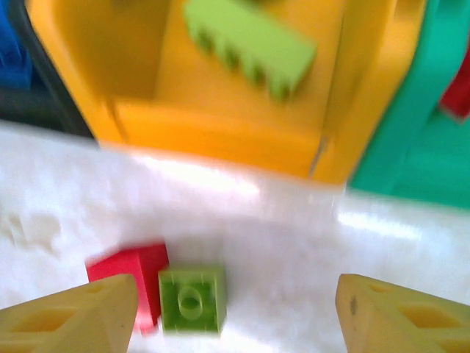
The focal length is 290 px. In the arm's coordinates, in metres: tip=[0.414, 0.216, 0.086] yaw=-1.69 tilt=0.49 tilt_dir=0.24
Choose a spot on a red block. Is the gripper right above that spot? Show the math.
Red block: at (142, 262)
Spot straight below the gripper: (259, 241)
Offset right in the image ≈ -0.057 m
Offset up in the image ≈ -0.007 m
Image right, in the arm's axes = (cos(yaw), sin(yaw)) = (cos(-1.69), sin(-1.69)) = (-0.119, -0.993)
Image up, in the arm's axes = (-sin(yaw), cos(yaw)) = (0.993, -0.119)
Move = offset right · image right + offset up · image up = -0.057 · (-0.119, -0.993) + (-0.007) · (0.993, -0.119) = (0.000, 0.057) m
New position = tip + move = (0.414, 0.216) + (0.000, 0.057) = (0.414, 0.273) m
Distance to move = √(0.000² + 0.057²) = 0.057 m
Lined up (within 0.02 m)? 0.057 ≥ 0.02, so no
